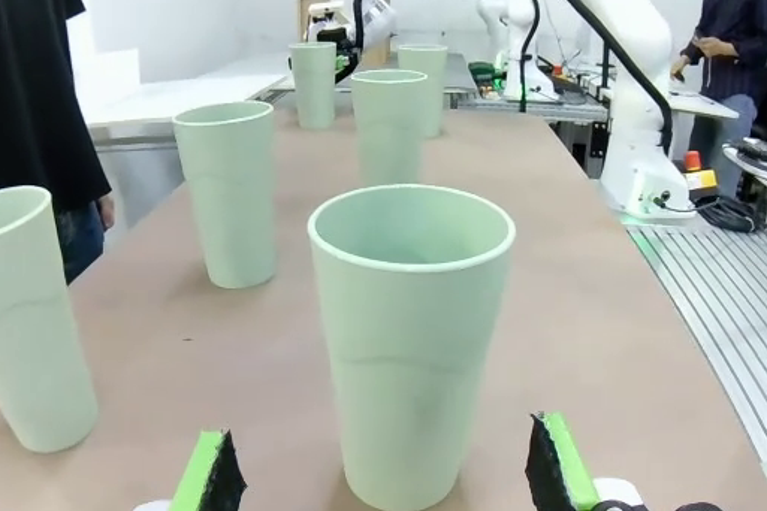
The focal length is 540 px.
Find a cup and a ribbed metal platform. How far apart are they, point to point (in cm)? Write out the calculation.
Cup: pixel (401, 247), depth ≈ 27.6 cm
Ribbed metal platform: pixel (746, 311), depth ≈ 66.0 cm
Difference in the image plane ≈ 58.4 cm
Depth difference = 66.0 - 27.6 = 38.4 cm
Total distance = √(difference in the image plane² + depth difference²) = √(58.4² + 38.4²) = 69.9 cm
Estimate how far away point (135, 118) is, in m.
1.28
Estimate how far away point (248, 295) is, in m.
0.49
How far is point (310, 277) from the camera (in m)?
0.52
